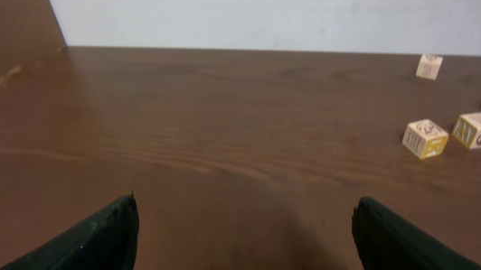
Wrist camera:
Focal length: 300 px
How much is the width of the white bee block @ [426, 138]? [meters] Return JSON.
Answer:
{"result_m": 0.047}
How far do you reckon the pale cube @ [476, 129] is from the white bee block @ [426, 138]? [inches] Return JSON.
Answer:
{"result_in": 2.5}
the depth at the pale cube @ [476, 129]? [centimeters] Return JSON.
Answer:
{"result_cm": 32.7}
